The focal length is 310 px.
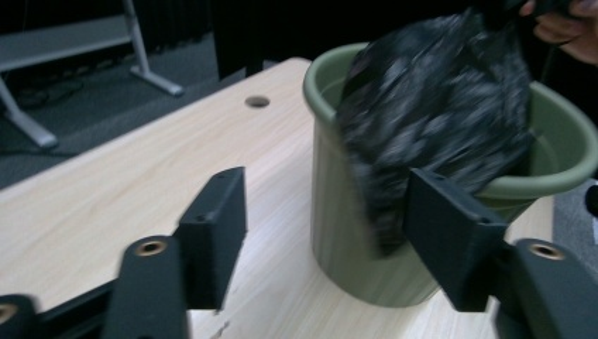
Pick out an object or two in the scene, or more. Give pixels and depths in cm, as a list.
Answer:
- blurred bag (436,106): 18.1 cm
- bin (332,191): 24.7 cm

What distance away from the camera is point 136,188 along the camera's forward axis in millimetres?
407

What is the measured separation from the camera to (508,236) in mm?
395

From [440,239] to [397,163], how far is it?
98mm

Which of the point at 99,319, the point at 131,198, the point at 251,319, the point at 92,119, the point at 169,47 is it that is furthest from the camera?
the point at 169,47

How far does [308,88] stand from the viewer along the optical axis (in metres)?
0.230

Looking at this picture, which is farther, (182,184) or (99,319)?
(182,184)

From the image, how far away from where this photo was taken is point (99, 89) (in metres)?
1.912

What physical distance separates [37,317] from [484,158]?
0.199m

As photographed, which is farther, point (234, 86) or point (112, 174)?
point (234, 86)

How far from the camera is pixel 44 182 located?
401 millimetres

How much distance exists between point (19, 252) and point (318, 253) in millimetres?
319

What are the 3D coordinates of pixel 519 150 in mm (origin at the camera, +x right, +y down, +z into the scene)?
(131, -11, 180)

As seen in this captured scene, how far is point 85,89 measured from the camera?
1.897m

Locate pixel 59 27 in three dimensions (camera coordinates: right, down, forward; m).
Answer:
(-1.333, -0.792, 1.693)

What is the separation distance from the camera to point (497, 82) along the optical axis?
18.9 cm

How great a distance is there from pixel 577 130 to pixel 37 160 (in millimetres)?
1865

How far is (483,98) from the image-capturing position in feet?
0.603
